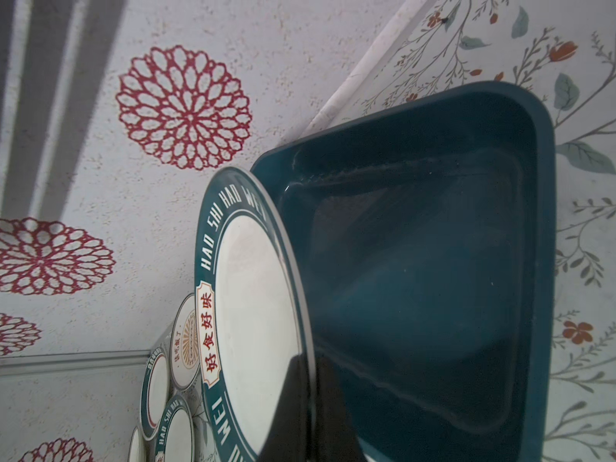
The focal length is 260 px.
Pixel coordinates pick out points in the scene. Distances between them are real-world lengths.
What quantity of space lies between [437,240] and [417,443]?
5.88 inches

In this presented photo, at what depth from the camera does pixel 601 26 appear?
187 mm

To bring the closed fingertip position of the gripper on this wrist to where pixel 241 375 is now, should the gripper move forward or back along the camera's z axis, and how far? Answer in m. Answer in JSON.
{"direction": "forward", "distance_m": 0.093}

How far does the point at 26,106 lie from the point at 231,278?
33.2 cm

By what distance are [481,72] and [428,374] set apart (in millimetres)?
270

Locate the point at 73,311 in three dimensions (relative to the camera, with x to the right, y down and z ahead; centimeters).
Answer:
(-52.0, 16.6, 58.5)

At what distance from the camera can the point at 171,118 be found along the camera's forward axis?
0.360 meters

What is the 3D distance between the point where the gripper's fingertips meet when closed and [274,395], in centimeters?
7.4

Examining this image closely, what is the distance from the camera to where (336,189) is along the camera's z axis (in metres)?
0.343

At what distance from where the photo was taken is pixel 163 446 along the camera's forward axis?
0.549m

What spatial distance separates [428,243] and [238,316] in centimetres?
18.0

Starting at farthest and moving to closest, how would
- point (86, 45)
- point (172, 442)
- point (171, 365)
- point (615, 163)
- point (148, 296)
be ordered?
1. point (148, 296)
2. point (171, 365)
3. point (172, 442)
4. point (86, 45)
5. point (615, 163)

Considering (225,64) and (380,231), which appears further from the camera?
(225,64)

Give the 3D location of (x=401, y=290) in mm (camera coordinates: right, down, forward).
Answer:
(92, 54, 252)

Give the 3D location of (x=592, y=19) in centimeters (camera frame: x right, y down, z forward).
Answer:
(22.2, -15.4, 19.2)

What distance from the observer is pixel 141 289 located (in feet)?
1.984

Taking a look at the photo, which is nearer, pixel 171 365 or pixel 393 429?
pixel 393 429

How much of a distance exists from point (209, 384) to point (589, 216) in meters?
0.299

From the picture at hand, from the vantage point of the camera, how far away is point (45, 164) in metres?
0.353

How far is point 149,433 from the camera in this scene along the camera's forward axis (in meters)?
0.606

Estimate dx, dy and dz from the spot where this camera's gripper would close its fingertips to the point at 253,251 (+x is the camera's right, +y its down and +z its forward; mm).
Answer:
(-37, -36, 77)

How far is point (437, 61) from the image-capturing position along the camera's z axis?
0.282 m

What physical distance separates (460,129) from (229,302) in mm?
233

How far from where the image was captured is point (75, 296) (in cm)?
55.2

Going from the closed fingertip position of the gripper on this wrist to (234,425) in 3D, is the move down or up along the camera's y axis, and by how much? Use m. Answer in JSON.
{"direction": "down", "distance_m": 0.077}

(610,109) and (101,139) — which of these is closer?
(610,109)

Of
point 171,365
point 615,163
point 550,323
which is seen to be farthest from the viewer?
point 171,365
